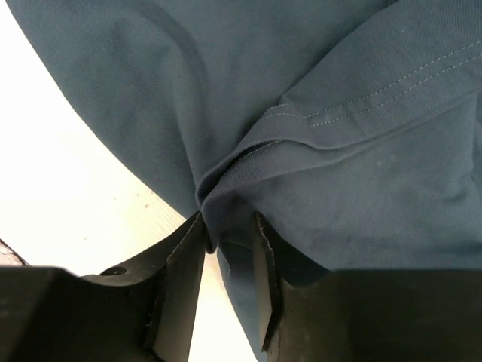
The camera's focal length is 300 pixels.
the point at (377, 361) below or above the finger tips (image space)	below
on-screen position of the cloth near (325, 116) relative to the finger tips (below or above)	above
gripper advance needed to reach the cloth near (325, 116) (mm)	30
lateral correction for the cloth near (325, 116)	right
